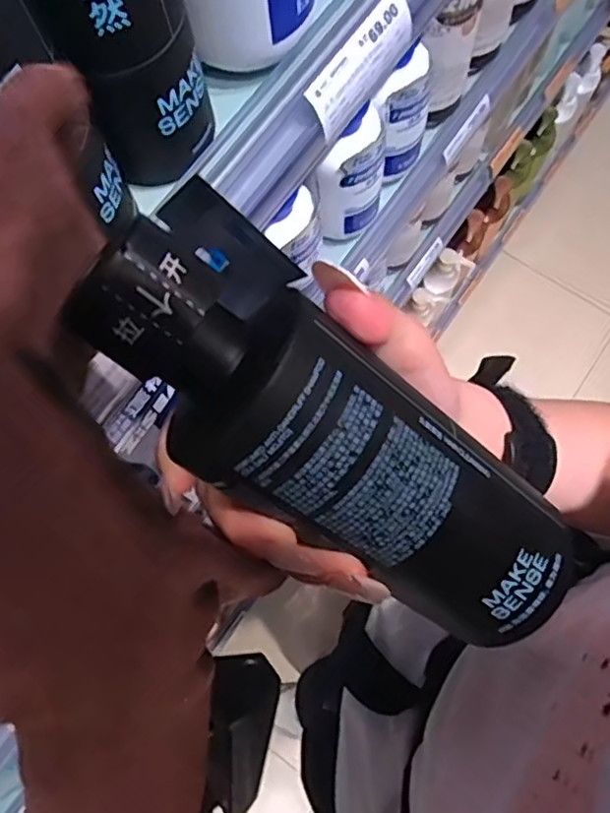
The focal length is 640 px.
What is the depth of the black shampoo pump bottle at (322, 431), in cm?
20.3
